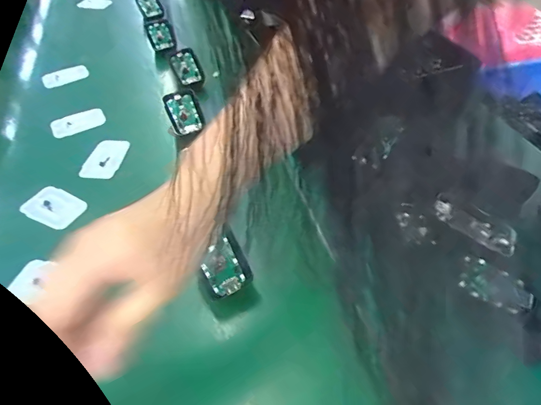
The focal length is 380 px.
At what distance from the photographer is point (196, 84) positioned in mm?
544

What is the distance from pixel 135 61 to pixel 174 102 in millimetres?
587

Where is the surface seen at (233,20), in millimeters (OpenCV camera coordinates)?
(-65, -322, 667)

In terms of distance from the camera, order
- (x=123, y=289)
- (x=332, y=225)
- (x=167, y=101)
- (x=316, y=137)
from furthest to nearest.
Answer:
(x=167, y=101), (x=332, y=225), (x=316, y=137), (x=123, y=289)

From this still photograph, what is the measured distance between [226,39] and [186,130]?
265 mm

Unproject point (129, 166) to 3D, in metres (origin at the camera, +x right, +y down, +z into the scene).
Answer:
(-0.171, -0.044, 0.457)

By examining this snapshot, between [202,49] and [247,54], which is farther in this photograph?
[247,54]

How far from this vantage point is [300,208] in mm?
415

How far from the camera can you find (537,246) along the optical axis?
336mm

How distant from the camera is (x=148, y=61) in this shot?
3.301ft

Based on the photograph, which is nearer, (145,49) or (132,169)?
(132,169)

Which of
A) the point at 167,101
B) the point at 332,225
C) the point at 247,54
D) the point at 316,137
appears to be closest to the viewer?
the point at 316,137

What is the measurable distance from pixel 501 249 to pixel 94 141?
512mm

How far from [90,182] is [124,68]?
2.090 feet

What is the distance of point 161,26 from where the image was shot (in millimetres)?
645

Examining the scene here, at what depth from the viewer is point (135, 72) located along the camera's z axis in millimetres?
1005

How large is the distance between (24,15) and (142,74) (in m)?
0.287

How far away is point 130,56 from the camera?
0.947m

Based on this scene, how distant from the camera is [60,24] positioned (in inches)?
28.07

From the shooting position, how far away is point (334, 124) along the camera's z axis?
35.0cm

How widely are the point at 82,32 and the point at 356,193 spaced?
723 mm

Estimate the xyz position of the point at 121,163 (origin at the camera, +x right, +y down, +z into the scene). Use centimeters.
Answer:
(-17.8, -4.7, 45.2)
